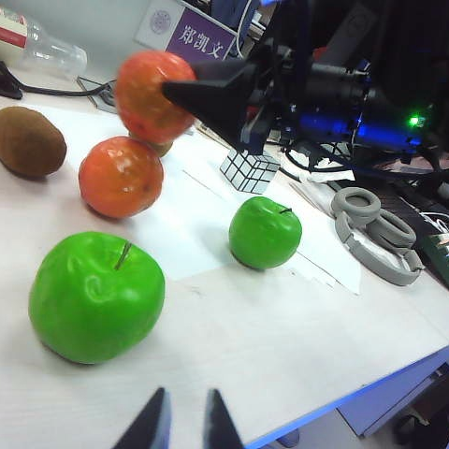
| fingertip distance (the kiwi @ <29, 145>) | 0.34 metres. |
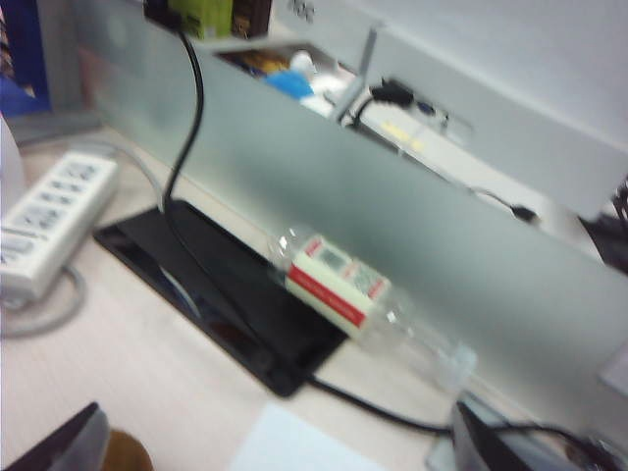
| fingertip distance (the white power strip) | 0.39 metres. |
